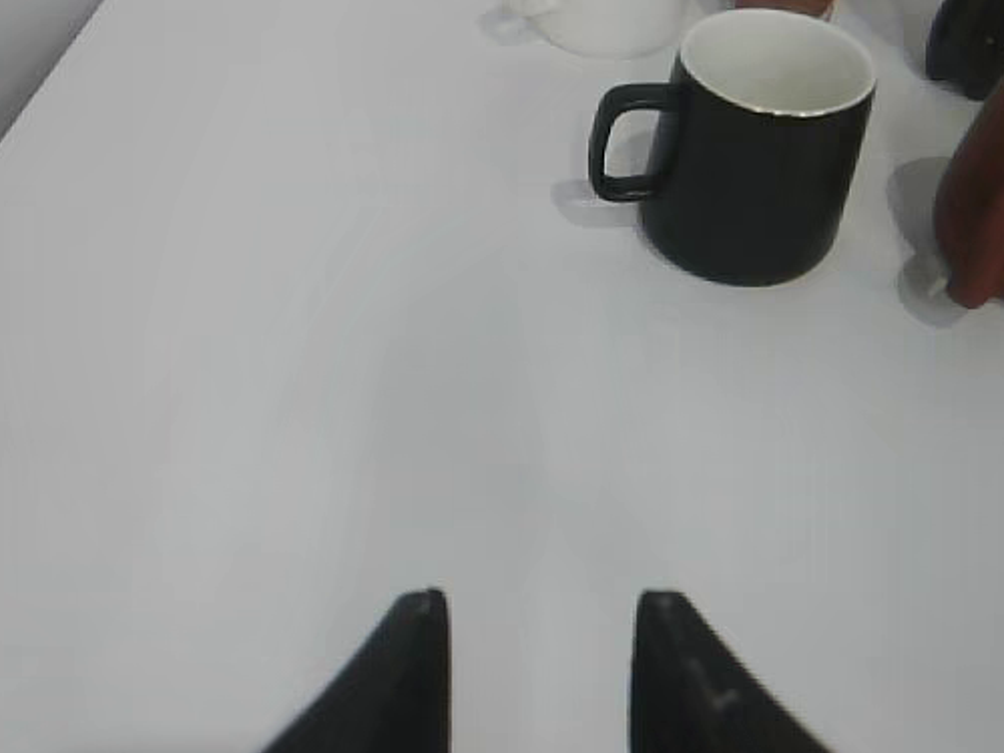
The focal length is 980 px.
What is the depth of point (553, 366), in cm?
39.6
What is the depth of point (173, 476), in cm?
35.0
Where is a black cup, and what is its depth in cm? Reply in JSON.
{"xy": [760, 141], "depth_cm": 37.2}
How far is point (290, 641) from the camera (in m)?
0.310
